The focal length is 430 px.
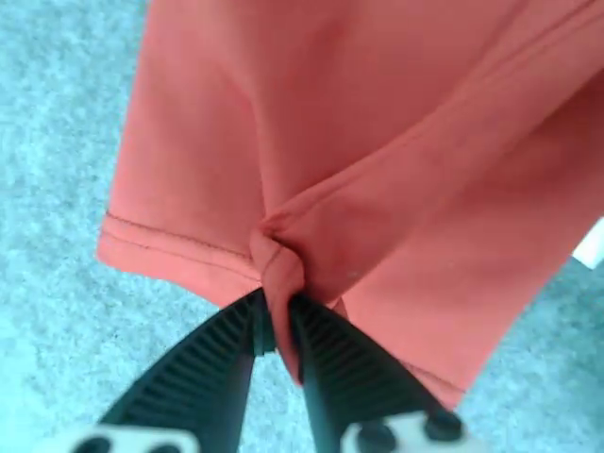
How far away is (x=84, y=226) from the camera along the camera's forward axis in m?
0.17

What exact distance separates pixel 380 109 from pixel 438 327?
7.5 centimetres

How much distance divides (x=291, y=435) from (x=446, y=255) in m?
0.10

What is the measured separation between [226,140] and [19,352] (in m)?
0.15

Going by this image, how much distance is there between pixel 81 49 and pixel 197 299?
3.94 inches

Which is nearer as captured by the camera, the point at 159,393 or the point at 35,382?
the point at 159,393

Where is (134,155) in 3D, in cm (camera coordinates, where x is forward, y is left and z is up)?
(15.3, 6.0, 2.6)

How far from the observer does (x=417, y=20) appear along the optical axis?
0.393 feet

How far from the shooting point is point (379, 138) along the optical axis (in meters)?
0.13

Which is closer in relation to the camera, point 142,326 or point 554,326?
point 554,326

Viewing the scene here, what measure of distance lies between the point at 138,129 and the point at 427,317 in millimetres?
120

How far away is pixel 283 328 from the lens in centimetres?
12.2

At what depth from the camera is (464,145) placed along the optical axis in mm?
120

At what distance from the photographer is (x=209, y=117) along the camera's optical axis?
141 mm

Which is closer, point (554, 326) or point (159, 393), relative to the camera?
point (159, 393)

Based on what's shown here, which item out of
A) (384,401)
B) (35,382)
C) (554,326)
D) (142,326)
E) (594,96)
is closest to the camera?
(384,401)

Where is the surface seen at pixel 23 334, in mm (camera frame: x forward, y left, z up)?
(198, 129, -50)

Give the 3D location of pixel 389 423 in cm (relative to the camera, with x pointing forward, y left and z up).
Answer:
(7.8, -1.6, -3.6)

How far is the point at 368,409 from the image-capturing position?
3.30 inches

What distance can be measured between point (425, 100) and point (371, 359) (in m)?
0.08

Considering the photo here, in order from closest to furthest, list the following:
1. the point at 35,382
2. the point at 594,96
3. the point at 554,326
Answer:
the point at 594,96
the point at 554,326
the point at 35,382

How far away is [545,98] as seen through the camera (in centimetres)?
11.5

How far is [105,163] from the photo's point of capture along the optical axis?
161 millimetres
